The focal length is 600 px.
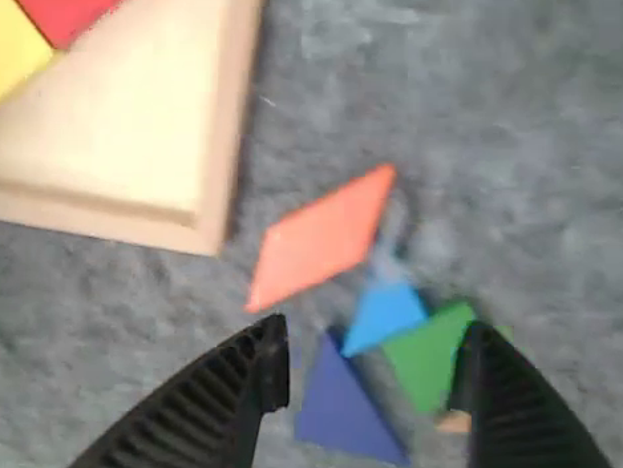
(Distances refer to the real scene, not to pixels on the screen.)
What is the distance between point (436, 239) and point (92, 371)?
143mm

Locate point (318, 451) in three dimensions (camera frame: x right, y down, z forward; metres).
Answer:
(0.003, 0.089, 0.244)

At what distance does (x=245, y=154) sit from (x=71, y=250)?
7.5 centimetres

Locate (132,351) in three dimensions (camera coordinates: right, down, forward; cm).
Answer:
(-6.9, 4.6, 23.5)

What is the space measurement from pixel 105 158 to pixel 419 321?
124 mm

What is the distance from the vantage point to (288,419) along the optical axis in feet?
0.789

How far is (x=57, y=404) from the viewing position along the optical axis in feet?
0.802

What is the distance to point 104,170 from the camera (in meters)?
0.213

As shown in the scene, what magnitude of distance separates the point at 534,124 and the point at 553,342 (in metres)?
0.083

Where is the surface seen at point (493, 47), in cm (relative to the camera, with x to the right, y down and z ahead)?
(5.9, -6.0, 19.2)

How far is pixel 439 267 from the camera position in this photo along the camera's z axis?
217 millimetres

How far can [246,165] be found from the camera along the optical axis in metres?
0.210

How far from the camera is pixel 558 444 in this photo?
0.294ft

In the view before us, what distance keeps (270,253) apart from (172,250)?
0.037 meters

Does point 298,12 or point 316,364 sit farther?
point 316,364

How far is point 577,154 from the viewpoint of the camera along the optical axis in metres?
0.202

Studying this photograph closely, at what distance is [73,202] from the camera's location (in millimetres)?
215

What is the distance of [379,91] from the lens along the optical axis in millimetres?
199

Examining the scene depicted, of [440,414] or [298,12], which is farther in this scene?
[440,414]

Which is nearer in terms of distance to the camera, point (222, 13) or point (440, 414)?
point (222, 13)

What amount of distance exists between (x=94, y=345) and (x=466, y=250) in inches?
5.75
